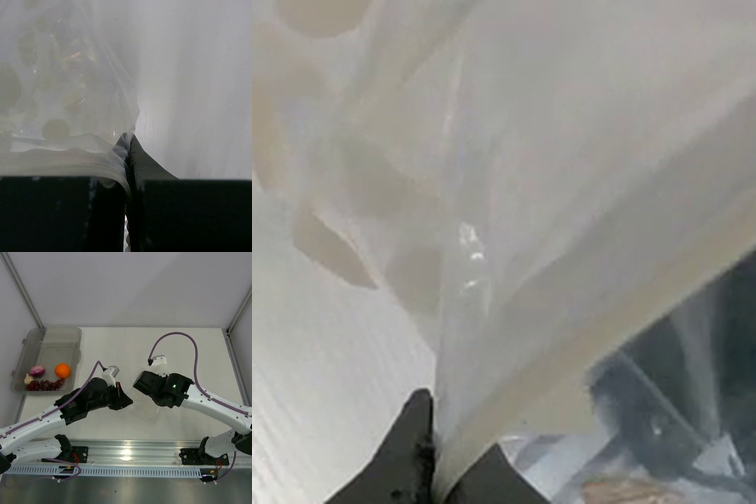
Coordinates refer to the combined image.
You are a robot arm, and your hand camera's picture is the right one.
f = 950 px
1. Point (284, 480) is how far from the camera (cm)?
Estimated at 34.6 centimetres.
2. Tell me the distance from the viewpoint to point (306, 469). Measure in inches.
Roughly 13.9 inches from the viewpoint.
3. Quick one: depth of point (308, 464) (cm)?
Roughly 35.3 centimetres from the viewpoint.
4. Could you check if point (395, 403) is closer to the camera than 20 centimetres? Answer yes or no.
no
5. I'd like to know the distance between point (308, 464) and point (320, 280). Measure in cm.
My estimate is 7.1 centimetres.
